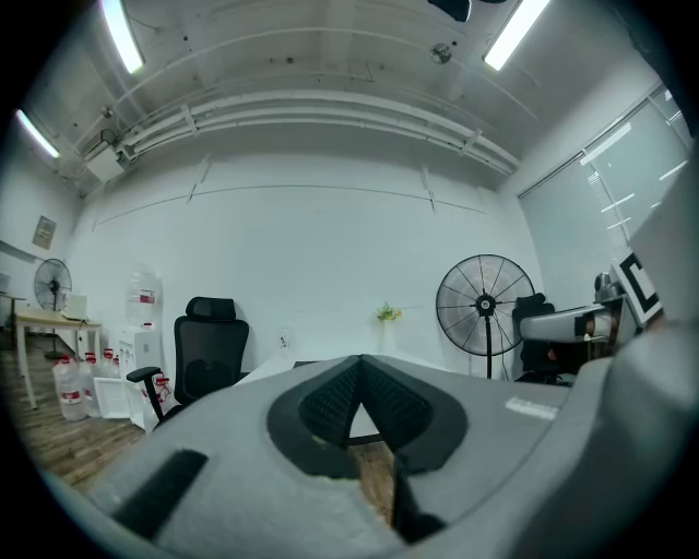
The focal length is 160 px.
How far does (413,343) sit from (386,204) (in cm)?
120.2

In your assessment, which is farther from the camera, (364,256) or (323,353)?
(364,256)

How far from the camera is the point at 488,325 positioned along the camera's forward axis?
40.85 inches

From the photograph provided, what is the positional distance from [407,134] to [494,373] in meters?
2.558

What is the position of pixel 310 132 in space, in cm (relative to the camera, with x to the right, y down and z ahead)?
(-49.1, -170.7, 153.8)

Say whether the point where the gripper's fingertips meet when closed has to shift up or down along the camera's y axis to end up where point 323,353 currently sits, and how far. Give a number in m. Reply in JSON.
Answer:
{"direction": "down", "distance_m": 0.467}

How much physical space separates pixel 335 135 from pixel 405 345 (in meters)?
2.292

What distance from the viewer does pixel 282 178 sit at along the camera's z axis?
131.8 centimetres

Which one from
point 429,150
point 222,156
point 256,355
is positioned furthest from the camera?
point 429,150

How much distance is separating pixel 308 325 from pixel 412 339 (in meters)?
0.774

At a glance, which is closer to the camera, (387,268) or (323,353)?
(323,353)

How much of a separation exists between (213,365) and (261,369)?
424mm

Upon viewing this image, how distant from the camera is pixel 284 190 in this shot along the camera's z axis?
129.0cm

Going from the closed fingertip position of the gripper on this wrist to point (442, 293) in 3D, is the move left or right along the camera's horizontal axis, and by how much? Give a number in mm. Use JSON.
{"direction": "right", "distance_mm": 730}

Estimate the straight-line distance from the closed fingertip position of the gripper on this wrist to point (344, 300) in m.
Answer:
1.061

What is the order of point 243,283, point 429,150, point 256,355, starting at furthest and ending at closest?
point 429,150 > point 243,283 > point 256,355

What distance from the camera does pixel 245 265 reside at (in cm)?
110.2

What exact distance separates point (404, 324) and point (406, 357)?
28.7 centimetres

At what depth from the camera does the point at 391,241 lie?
4.352 ft

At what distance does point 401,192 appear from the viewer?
1477 mm

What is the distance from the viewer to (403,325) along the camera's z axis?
1185 millimetres

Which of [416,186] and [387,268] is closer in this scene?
[387,268]

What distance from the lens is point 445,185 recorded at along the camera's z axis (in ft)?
5.344

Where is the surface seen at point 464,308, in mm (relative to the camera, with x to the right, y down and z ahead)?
(874, 243, 1129)

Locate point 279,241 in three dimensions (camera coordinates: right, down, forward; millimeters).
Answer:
(-561, -272, 1182)

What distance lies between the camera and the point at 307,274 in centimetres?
116.3

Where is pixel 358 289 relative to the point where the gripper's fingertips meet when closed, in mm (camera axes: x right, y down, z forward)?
(38, 38, 1085)
